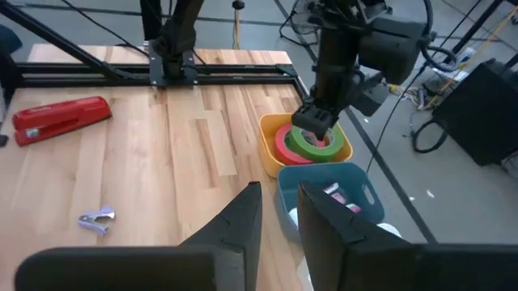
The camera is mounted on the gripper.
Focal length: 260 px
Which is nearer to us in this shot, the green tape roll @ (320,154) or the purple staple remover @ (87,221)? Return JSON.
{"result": "purple staple remover"}
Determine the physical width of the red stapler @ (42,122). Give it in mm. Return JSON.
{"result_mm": 60}
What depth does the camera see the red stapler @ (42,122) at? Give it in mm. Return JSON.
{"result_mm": 528}
